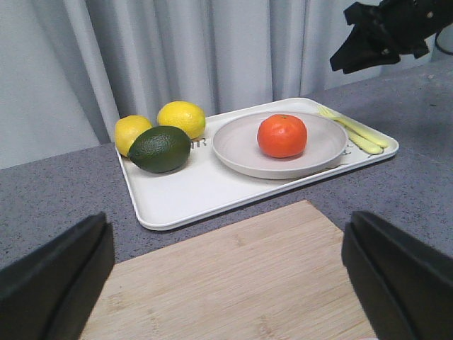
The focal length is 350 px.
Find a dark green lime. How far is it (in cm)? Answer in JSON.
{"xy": [161, 149], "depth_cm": 46.1}
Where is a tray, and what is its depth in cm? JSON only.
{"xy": [168, 201], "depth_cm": 43.5}
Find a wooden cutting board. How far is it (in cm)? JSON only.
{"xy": [265, 276], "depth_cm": 30.5}
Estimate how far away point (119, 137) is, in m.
0.51
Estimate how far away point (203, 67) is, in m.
0.64
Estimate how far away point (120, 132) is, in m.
0.51
